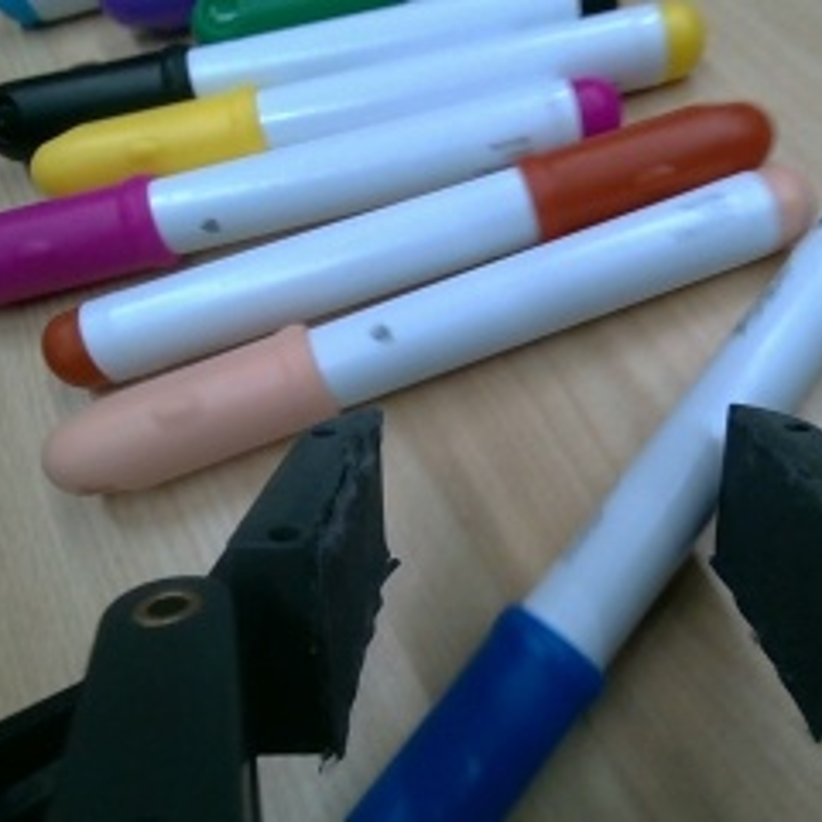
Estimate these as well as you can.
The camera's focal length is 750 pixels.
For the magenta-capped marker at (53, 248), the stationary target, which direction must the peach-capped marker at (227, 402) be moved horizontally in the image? left
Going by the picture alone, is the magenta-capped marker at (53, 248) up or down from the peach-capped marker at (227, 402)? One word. up
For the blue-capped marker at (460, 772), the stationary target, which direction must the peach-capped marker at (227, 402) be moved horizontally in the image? right
